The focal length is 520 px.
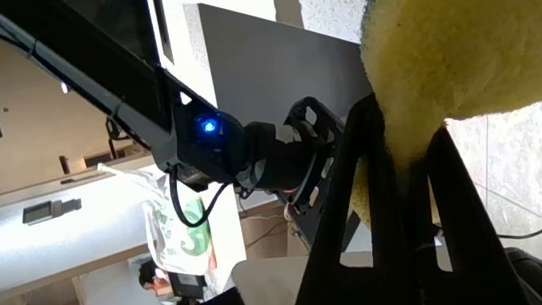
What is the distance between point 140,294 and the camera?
563.3 cm

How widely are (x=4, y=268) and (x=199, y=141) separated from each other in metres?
3.128

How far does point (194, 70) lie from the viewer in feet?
4.451

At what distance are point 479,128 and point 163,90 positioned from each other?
134.4 cm

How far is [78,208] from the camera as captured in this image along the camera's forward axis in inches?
138.08

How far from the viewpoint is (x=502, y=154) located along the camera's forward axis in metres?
1.563

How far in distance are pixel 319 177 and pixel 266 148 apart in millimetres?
77

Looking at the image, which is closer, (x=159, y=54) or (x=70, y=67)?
(x=70, y=67)

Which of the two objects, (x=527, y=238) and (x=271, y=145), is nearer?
(x=271, y=145)

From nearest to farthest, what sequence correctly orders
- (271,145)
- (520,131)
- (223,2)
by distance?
(271,145) < (223,2) < (520,131)

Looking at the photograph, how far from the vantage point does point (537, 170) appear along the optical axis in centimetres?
143.5

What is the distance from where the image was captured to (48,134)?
3.385 meters

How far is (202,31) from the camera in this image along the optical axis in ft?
4.040

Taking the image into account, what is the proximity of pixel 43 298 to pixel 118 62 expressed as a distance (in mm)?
5207

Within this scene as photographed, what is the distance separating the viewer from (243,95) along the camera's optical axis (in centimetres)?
133.2

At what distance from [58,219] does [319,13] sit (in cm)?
324.4

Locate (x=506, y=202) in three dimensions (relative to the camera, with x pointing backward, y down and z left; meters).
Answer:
(-1.599, 0.161, -0.763)

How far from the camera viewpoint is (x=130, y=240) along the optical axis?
138.54 inches

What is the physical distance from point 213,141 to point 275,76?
0.764 meters

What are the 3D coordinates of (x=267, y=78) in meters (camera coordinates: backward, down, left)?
(-1.327, -0.192, 0.005)

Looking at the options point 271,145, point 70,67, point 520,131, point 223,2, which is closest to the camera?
point 70,67

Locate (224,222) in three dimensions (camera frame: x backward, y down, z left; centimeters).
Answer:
(-156.1, 20.3, 13.1)

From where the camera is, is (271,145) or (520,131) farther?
(520,131)
